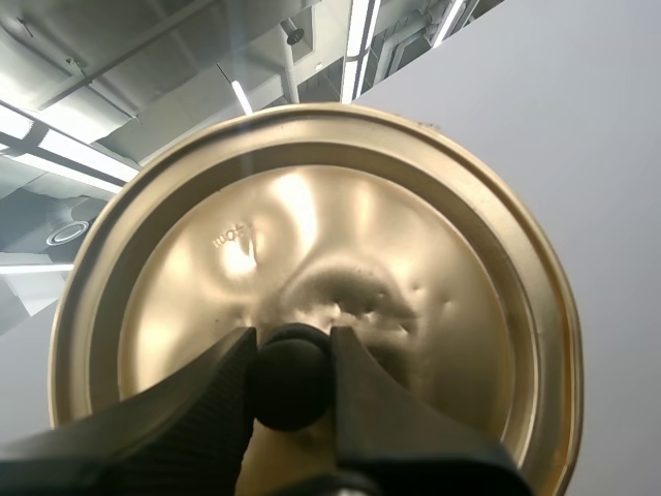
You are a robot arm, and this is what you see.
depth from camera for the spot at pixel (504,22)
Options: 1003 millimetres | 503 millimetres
503 millimetres
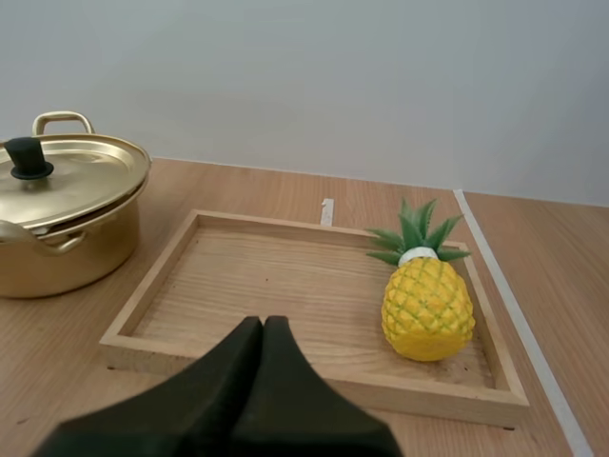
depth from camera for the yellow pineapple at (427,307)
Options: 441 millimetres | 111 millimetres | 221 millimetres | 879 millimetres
221 millimetres
